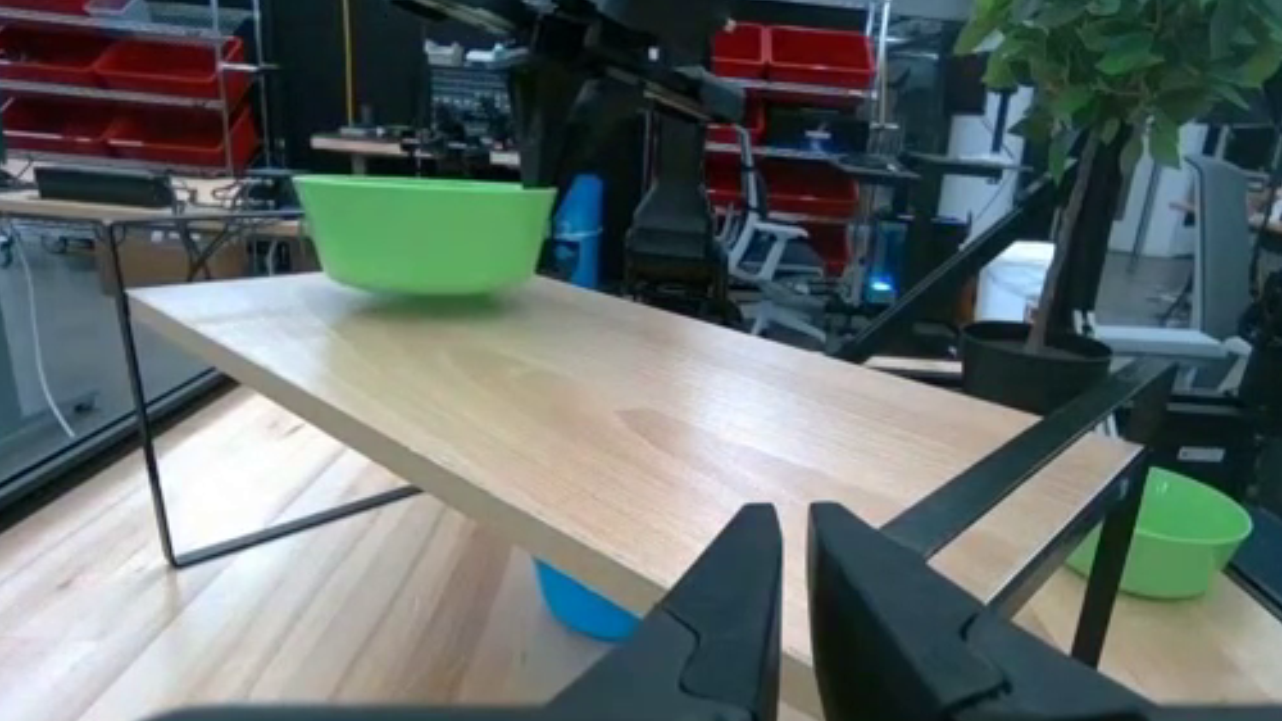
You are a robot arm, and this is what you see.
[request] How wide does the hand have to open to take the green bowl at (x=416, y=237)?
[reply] Around 2.0 inches
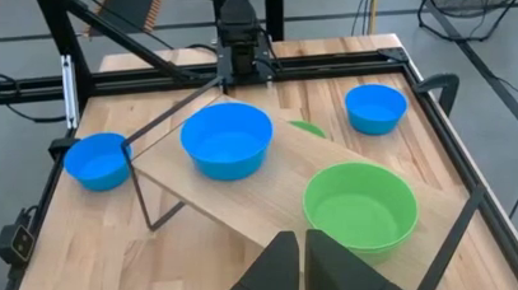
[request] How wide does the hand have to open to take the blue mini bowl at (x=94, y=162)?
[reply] Around 4.0 inches
